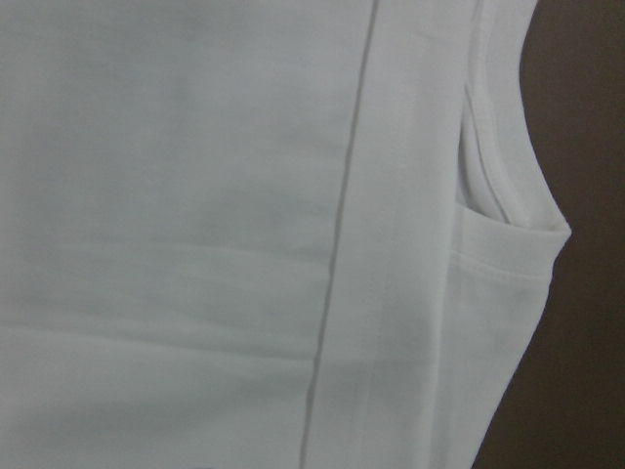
Query: Does the spot at (599, 350) appear deeper in the image than the spot at (160, 317)? Return a boolean.
Result: True
Query: Give me the depth of the spot at (227, 217). Measure in cm. Answer in a sentence.
Result: The camera is 18.8 cm from the spot at (227, 217).
Query: From the camera, how far is the spot at (436, 162), in cm? Tell me briefly.
Result: Looks like 19.9 cm.
Query: What distance separates the spot at (227, 217) from the spot at (505, 156), in cm? Answer in a sentence.
Result: I'd say 12.8 cm.
Query: What depth would a depth sensor at the camera report for the spot at (100, 58), in cm? Answer in a sentence.
Result: That's 18.5 cm.
